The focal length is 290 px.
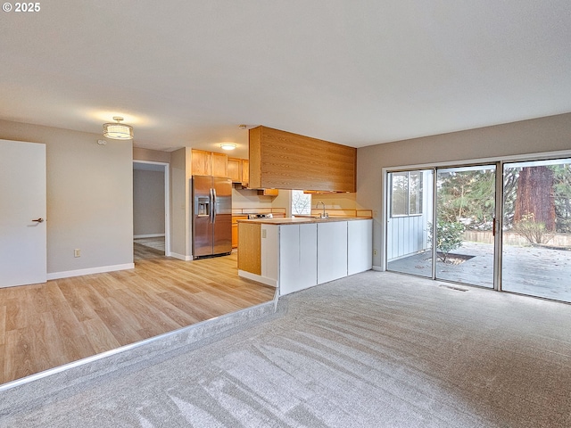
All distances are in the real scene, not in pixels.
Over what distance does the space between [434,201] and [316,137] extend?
2297mm

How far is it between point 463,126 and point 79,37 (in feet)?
15.4

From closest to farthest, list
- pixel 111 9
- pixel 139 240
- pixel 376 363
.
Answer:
pixel 111 9 < pixel 376 363 < pixel 139 240

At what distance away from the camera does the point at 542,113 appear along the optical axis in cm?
366

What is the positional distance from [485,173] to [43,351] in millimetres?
5781

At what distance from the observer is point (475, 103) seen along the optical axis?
332 centimetres

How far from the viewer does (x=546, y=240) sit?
13.1 feet

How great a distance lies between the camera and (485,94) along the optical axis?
3057 mm

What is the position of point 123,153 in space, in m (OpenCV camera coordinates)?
(-2.87, -1.07, 5.07)

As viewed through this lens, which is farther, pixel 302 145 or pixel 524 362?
pixel 302 145

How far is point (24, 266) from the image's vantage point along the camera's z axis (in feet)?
13.3

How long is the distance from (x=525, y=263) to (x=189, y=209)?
595cm

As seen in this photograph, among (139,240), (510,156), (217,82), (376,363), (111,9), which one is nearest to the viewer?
(111,9)

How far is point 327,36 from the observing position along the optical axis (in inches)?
79.0

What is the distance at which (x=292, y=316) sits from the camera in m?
3.32

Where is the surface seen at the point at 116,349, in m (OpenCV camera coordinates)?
(-1.39, 1.11, 2.36)

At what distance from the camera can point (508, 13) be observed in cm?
177

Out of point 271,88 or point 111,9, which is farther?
point 271,88

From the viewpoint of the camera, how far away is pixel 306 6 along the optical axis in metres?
1.71

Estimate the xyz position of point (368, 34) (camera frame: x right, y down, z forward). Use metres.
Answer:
(0.57, -1.24, 1.98)

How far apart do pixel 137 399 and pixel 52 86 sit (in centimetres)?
298

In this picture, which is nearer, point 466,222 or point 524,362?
point 524,362

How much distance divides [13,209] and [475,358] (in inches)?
225
